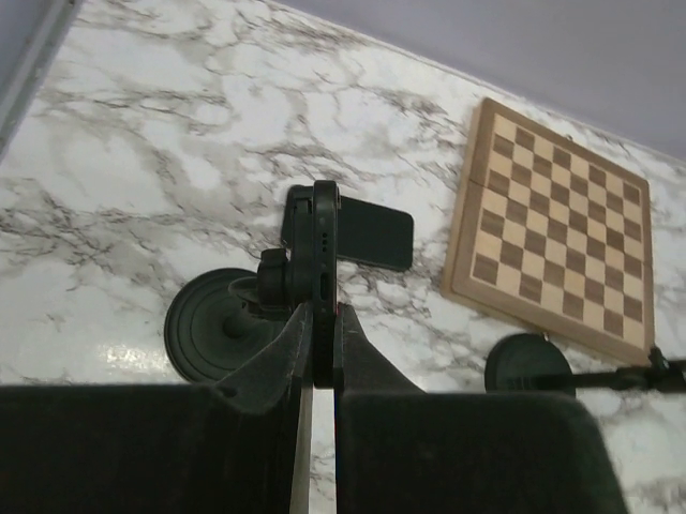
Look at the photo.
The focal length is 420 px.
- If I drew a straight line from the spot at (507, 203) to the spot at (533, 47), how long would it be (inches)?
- 8.9 inches.
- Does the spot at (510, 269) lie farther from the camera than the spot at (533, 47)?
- No.
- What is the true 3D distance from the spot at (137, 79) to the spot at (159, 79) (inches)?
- 0.8 inches.
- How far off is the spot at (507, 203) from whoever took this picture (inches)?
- 19.9 inches.
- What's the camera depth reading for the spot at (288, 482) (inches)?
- 2.5 inches.
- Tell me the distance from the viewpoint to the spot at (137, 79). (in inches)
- 17.0 inches.
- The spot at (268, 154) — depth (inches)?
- 17.8 inches.
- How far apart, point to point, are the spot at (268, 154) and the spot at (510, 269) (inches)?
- 11.8 inches.
